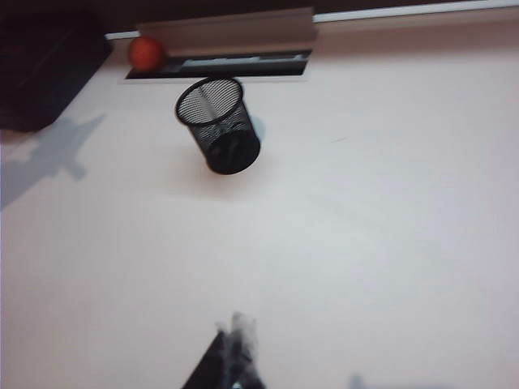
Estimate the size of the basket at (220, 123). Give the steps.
Physical size ≈ 13.1 cm
Opposite edges: (197, 82), (250, 165)
Size in the image = √((250 − 197)² + (165 − 82)²) = 98 px
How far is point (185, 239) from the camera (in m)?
0.469
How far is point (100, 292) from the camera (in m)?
0.455
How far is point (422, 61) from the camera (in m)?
0.542
